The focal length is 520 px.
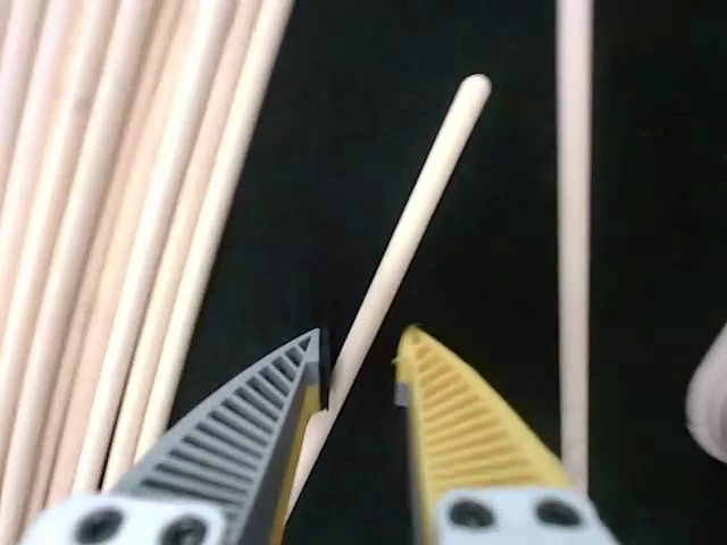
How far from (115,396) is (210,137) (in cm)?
7.8

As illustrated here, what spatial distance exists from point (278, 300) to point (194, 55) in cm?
6.8

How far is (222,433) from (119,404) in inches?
2.82

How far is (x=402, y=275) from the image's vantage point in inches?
5.60

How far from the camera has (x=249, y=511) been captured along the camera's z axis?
0.258ft

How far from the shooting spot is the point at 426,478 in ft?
0.281

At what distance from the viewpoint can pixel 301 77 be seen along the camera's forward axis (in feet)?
0.428

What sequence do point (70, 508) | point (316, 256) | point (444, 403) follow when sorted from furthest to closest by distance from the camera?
point (316, 256)
point (444, 403)
point (70, 508)

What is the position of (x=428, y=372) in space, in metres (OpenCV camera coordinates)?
(0.017, 0.023, 0.113)

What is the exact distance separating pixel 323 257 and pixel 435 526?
8.2 cm

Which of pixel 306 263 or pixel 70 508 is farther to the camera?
pixel 306 263

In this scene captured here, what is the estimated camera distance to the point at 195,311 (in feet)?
0.490

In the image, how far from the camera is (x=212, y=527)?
7.0cm

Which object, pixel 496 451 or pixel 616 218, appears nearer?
pixel 496 451

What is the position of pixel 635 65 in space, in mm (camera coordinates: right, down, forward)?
(68, -48, 123)

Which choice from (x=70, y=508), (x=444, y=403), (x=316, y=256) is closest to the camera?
(x=70, y=508)

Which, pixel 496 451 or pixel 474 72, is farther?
pixel 474 72

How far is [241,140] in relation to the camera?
0.443 ft

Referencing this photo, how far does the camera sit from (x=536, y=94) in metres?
0.127

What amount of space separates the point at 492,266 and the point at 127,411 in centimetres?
11.1

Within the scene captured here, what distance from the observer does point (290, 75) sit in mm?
130

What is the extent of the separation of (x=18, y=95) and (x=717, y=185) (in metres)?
0.175

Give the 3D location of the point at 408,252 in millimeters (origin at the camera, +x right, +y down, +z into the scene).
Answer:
(16, -4, 141)
